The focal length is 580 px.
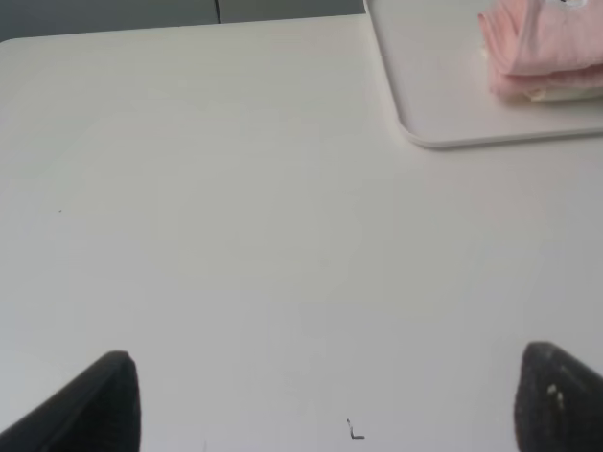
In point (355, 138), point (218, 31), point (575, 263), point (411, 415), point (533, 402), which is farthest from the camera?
point (218, 31)

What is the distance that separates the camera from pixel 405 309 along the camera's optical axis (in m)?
0.42

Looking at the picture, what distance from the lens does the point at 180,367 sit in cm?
39.2

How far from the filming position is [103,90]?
0.57 m

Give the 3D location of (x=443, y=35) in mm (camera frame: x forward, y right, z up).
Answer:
(617, 149, 200)

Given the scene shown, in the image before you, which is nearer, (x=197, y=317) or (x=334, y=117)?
(x=197, y=317)

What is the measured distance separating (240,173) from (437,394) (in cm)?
24.2

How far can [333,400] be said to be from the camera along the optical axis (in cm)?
37.6

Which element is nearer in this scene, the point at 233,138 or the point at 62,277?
the point at 62,277

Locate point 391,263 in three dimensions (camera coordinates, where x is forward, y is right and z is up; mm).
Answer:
(442, 68, -29)

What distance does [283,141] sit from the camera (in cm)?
52.7

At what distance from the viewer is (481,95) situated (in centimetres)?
55.9

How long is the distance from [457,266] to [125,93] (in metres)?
0.35

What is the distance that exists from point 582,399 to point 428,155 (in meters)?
0.44

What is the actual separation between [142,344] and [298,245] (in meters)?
0.14

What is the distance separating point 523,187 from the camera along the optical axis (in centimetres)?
48.8

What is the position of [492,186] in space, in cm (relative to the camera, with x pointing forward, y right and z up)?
(49.0, 15.9, 3.3)

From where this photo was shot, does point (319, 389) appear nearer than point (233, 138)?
Yes

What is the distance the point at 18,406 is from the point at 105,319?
7.6 cm

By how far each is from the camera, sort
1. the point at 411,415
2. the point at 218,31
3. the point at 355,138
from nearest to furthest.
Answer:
1. the point at 411,415
2. the point at 355,138
3. the point at 218,31

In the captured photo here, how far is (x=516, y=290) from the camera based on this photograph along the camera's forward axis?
425 millimetres

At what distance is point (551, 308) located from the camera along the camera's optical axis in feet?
1.36

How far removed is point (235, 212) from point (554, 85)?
0.965 ft
